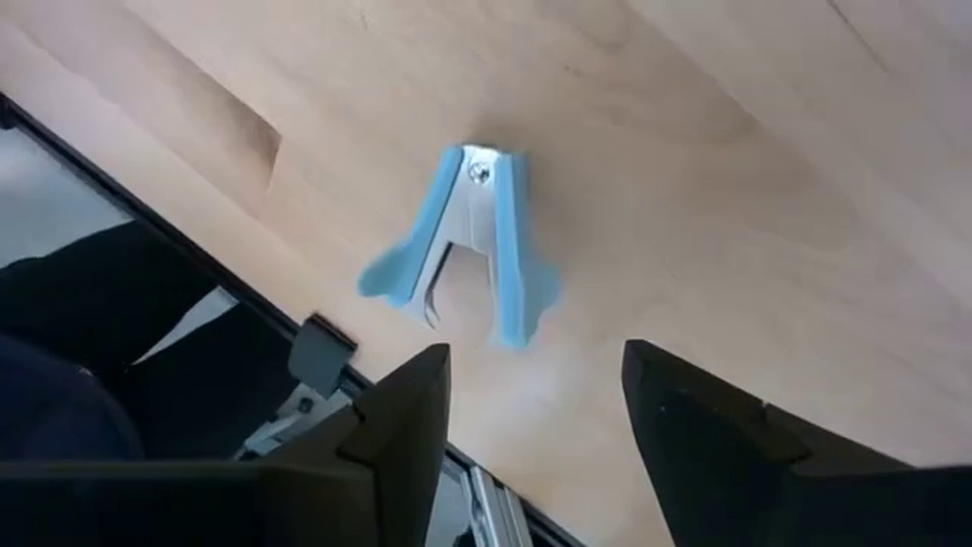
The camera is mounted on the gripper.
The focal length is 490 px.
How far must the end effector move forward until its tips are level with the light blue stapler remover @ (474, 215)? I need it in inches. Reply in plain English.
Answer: Along the tool axis, the light blue stapler remover @ (474, 215) sits beyond the tool tip by 1.1 inches.
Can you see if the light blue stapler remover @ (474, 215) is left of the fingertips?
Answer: yes
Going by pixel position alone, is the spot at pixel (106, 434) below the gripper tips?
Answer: Yes.
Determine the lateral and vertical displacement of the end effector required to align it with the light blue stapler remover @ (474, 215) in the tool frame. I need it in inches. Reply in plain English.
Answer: To center the light blue stapler remover @ (474, 215) on the tool axis, the gripper moves 0.6 inches left and 1.0 inches up.
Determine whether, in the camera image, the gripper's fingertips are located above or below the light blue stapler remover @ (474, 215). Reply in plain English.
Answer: The gripper's fingertips appear below the light blue stapler remover @ (474, 215) in the camera image.
